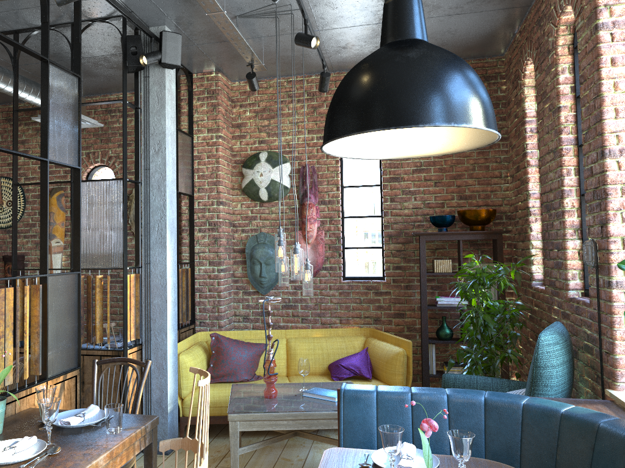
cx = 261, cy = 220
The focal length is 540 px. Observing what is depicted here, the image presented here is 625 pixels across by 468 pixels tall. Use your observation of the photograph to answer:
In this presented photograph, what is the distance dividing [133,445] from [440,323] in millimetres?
3457

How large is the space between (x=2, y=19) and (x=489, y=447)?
428 cm

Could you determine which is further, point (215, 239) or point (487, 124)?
point (215, 239)

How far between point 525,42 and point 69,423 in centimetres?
414

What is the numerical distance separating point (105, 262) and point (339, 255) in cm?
235

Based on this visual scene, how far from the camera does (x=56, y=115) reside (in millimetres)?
3223

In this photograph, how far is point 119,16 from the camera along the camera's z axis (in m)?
4.04

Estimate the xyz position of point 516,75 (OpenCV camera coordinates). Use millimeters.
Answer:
(2157, -1231, 4563)

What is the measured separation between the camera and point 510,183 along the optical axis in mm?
4907

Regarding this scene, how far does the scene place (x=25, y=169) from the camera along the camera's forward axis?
625cm

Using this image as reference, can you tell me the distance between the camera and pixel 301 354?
16.3ft

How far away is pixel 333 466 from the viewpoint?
7.19ft

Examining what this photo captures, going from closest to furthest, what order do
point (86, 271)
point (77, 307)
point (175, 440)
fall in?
point (175, 440)
point (77, 307)
point (86, 271)

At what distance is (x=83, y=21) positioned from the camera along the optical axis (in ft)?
13.5

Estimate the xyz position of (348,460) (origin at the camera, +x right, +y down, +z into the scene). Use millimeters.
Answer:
(364, 1006, 2244)

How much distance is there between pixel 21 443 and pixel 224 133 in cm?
371

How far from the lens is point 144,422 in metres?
2.59

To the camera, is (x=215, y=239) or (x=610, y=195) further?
(x=215, y=239)

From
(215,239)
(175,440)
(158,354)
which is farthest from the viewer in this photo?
(215,239)

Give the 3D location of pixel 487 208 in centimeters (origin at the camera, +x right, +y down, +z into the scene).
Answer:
(210, -11, 501)

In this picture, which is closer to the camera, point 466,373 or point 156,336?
point 466,373

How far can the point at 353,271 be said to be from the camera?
5.41m

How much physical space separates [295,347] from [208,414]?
8.98 ft
